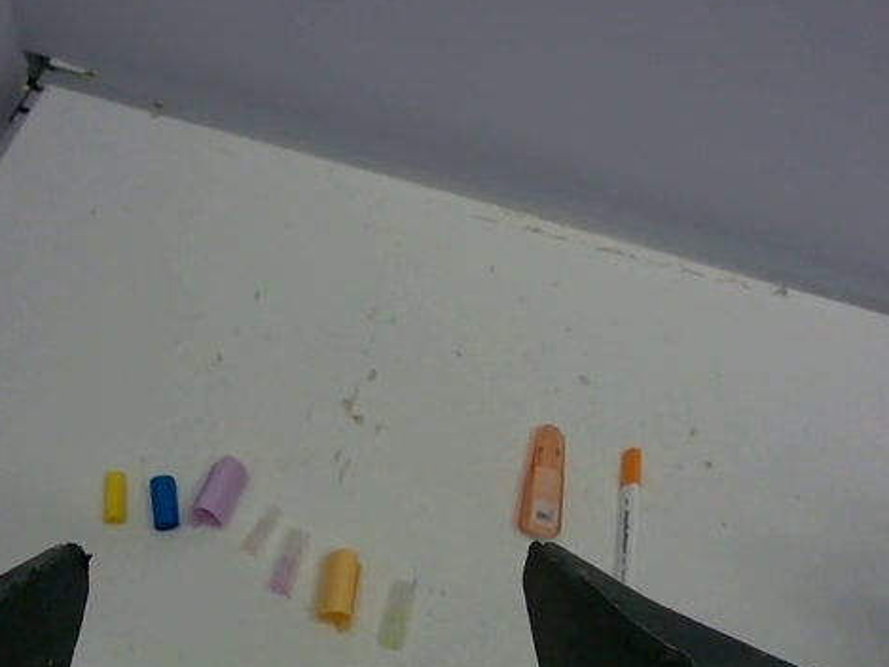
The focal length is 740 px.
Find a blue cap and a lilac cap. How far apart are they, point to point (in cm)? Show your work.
Blue cap: at (165, 512), depth ≈ 43.4 cm
Lilac cap: at (224, 484), depth ≈ 44.4 cm
Difference across the image ≈ 3.7 cm
Depth difference = 44.4 − 43.4 = 1.0 cm
Straight-line distance = √(difference across the image² + depth difference²) = √(3.7² + 1.0²) = 3.8 cm
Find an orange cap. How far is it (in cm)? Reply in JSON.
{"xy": [634, 461], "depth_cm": 52.3}
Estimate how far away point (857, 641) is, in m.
0.491
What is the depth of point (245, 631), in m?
0.420
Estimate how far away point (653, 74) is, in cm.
55.4
